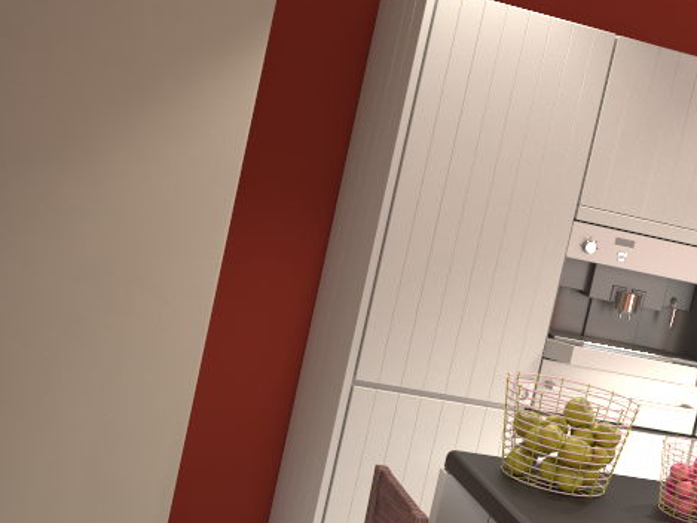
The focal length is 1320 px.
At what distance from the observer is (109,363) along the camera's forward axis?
441 cm

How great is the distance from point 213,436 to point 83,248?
0.98m

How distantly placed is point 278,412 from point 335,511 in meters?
0.75

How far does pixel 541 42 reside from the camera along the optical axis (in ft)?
13.9

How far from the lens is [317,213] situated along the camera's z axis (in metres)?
4.92

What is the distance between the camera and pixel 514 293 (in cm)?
433

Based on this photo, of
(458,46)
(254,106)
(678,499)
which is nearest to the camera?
(678,499)

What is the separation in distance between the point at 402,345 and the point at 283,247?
820 mm

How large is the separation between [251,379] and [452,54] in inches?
59.3

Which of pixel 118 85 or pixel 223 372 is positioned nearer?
pixel 118 85

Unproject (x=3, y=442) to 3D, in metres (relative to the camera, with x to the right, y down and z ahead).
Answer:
(-1.10, 0.58, 4.38)

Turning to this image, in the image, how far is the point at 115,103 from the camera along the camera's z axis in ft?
14.1

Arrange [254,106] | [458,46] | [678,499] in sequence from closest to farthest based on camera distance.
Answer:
[678,499], [458,46], [254,106]

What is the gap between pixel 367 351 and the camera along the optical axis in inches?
168

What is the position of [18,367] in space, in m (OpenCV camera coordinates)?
(-1.05, 0.34, 4.36)

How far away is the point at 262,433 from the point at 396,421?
32.9 inches

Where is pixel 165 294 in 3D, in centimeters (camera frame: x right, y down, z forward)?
(-59, 11, 442)

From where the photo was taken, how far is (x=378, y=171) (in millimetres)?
4352

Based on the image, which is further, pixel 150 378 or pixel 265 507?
pixel 265 507

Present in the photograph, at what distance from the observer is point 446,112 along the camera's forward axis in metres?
4.20

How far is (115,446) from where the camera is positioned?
4.45 meters

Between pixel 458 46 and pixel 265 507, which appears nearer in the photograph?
pixel 458 46

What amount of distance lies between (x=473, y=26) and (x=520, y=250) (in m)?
0.74
